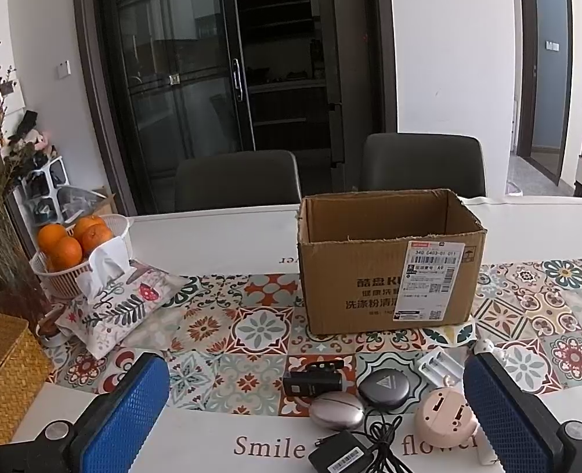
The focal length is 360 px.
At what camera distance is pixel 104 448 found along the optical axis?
6.7 cm

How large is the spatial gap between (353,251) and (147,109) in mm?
1770

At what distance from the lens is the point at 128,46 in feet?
5.247

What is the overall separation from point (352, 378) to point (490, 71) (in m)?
1.604

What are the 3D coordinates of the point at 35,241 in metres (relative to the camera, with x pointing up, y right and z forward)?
(-0.006, -1.654, 1.868)

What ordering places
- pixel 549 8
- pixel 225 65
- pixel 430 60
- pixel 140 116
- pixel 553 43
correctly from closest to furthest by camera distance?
pixel 430 60, pixel 225 65, pixel 140 116, pixel 549 8, pixel 553 43

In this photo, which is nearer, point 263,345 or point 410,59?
point 263,345

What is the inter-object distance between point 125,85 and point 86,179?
23.85 inches

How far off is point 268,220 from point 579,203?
859mm

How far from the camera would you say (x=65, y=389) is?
0.442m

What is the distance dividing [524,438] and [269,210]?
85.0cm

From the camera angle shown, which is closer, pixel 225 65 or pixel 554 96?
pixel 225 65

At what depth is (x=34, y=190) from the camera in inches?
67.40

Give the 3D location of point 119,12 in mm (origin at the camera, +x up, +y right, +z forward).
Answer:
(1216, -945, 1492)

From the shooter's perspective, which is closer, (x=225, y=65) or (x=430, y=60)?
(x=430, y=60)

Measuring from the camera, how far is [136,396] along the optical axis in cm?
8.8

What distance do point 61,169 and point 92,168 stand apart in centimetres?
21.6

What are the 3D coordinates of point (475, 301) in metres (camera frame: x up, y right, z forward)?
(-0.103, 0.295, 0.511)

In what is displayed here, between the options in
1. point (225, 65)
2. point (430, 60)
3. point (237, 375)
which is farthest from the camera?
point (225, 65)

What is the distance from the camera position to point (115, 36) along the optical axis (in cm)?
155.6

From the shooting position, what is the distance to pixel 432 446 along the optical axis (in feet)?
1.051

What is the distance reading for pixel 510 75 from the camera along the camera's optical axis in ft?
4.454

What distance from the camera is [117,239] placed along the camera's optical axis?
55.6 cm
